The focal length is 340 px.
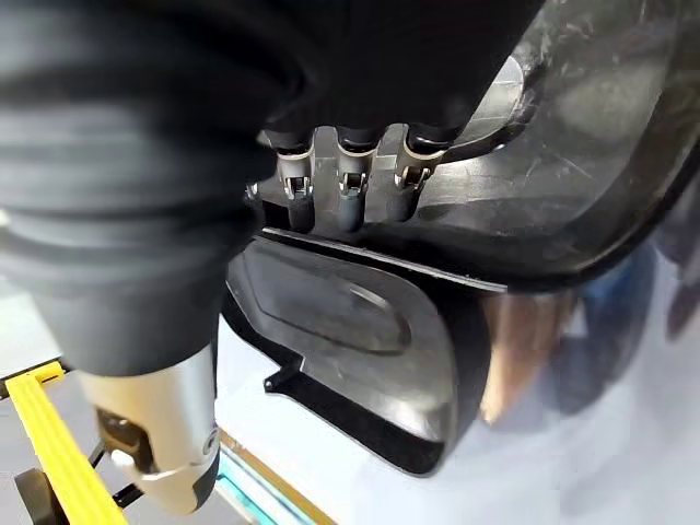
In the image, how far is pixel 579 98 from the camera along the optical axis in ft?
0.434

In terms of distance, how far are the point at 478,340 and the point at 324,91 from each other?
14.2 centimetres

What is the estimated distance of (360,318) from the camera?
0.195m

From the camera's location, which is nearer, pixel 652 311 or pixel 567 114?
pixel 567 114

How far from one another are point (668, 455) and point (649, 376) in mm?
41

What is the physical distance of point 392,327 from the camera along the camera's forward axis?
0.180 metres

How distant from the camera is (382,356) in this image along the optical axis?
0.654 ft

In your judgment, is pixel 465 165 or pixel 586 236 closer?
pixel 586 236

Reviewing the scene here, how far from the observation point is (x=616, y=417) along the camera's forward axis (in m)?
0.182

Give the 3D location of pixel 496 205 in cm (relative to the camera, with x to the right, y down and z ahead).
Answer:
(7.1, -3.2, 15.1)

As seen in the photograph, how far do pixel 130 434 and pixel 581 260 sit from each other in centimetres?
15.1

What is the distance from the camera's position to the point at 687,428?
162 millimetres

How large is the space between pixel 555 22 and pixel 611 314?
0.433 ft

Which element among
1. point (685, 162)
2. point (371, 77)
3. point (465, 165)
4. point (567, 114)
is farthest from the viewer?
point (465, 165)

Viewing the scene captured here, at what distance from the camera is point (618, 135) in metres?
0.128

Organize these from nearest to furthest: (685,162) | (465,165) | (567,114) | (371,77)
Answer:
(371,77), (685,162), (567,114), (465,165)

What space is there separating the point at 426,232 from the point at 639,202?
0.077 meters

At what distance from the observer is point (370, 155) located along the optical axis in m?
0.132

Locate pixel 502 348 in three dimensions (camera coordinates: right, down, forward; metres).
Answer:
(0.086, 0.035, 0.176)

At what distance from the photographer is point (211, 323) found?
0.072 meters

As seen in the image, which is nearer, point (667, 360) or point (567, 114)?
point (567, 114)

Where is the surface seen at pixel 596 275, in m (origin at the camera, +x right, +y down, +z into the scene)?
(0.098, -0.002, 0.128)

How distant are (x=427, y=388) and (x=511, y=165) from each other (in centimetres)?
11.7
